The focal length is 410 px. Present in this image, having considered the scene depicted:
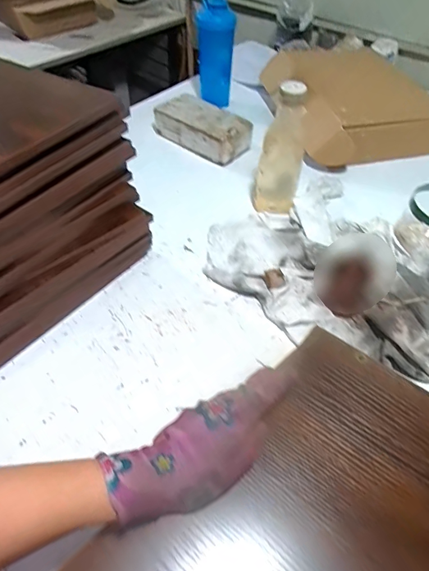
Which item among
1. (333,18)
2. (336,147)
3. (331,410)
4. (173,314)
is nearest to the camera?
(331,410)

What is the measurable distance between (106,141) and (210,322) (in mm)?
281

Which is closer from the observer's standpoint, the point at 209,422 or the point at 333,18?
the point at 209,422

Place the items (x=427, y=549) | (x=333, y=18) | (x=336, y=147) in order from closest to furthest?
(x=427, y=549) < (x=336, y=147) < (x=333, y=18)

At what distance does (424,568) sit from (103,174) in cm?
53.5

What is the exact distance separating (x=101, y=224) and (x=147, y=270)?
0.122 metres

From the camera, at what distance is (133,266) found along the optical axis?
0.670 m

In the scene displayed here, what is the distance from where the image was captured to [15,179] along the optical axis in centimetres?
42.3

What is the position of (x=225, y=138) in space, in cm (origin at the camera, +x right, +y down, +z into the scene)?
(2.2, -29.9, 83.8)

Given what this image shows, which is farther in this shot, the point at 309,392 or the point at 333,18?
the point at 333,18

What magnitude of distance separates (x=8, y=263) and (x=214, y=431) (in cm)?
30.9

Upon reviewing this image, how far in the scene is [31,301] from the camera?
1.711ft

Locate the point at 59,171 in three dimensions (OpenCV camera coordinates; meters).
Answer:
(-0.178, -0.132, 0.474)

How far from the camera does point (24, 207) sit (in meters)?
0.451

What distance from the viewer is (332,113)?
0.812 meters

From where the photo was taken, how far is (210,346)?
57.1 cm

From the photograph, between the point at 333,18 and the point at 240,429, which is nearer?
the point at 240,429

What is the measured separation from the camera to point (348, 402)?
41.2 cm

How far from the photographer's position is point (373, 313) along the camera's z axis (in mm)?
589

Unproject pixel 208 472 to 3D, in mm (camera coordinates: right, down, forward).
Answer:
(-5, 149, 328)

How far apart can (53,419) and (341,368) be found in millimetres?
340

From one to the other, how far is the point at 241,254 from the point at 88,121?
29.6 centimetres

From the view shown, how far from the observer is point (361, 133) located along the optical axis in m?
0.819
